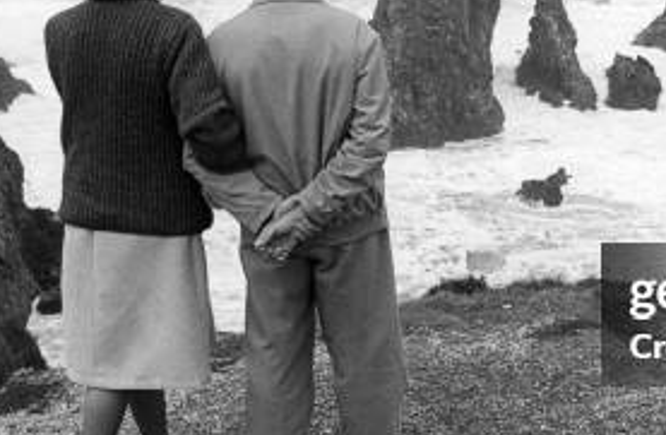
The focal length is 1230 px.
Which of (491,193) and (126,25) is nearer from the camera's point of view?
(126,25)

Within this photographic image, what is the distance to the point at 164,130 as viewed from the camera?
4.87m

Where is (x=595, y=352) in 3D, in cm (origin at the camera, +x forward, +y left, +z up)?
(819, -176, -91)

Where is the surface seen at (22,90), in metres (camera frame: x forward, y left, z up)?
(26.58, 6.47, 2.70)

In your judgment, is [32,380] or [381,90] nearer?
[381,90]

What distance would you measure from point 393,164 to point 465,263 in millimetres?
6280

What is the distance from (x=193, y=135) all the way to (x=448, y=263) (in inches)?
472

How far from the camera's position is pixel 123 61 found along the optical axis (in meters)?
4.76

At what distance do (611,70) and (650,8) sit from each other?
12.5 metres

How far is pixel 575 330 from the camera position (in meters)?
8.88

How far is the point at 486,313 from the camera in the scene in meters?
10.3

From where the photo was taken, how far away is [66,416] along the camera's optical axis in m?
7.49

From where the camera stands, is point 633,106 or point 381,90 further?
point 633,106

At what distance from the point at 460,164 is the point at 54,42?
58.6 ft

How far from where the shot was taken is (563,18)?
27883mm

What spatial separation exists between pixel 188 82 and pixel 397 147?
19.1 metres

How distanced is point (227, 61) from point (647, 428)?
124 inches

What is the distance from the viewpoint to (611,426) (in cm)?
652

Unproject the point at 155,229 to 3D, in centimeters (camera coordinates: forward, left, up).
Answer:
(489, 68, -4)

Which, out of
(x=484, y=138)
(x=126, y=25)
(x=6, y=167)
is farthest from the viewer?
(x=484, y=138)

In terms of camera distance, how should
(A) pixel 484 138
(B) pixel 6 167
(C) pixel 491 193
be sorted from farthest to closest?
1. (A) pixel 484 138
2. (C) pixel 491 193
3. (B) pixel 6 167

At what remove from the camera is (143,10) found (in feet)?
15.7

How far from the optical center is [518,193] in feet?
65.7
